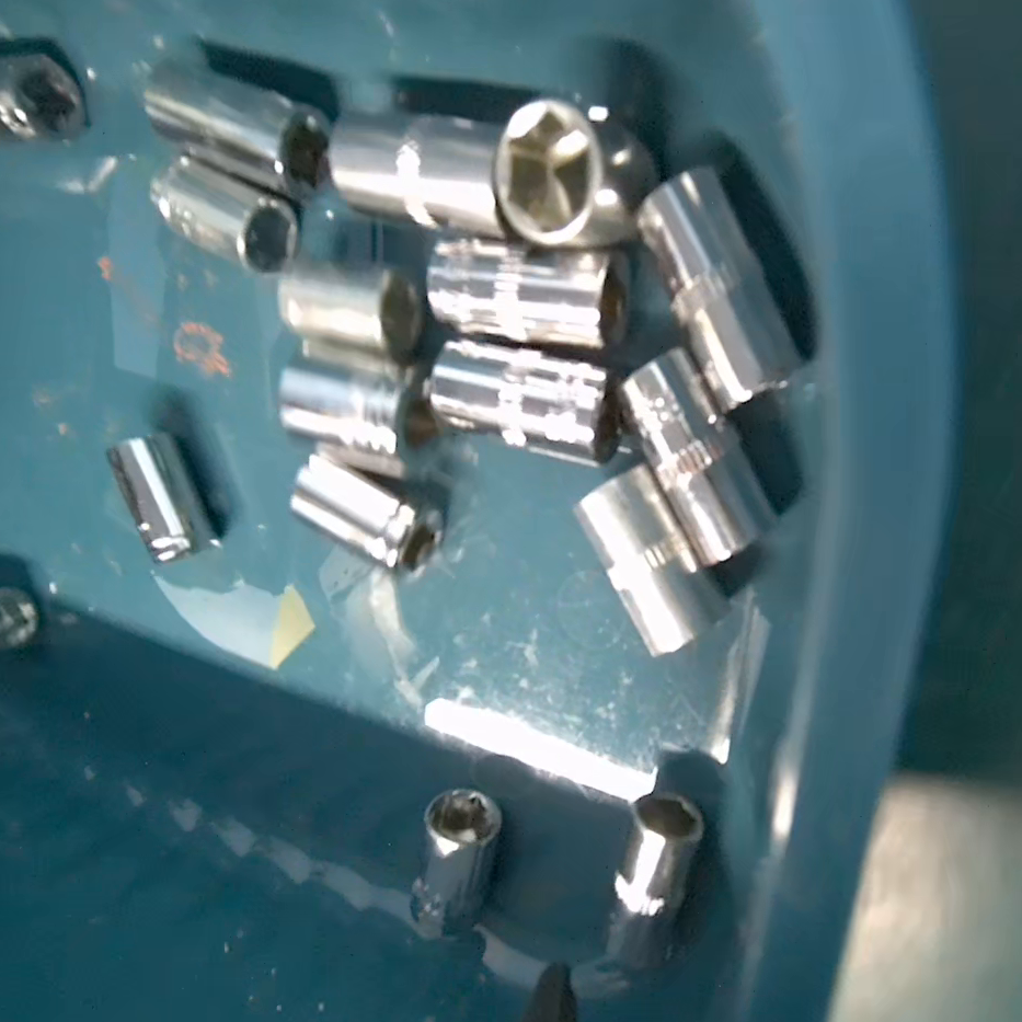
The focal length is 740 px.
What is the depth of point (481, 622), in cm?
13.1
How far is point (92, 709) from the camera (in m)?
0.17
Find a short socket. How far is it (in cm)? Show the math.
Location: (536, 297)
Edges: (426, 285), (627, 302)
Apparent size = sqrt((627 - 426)^2 + (302 - 285)^2) = 202 px
Real size ≈ 3.0 cm
Depth = focal length * real size / apparent size = 740 * 3.0 / 202 = 11.0 cm
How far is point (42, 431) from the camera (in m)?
0.16
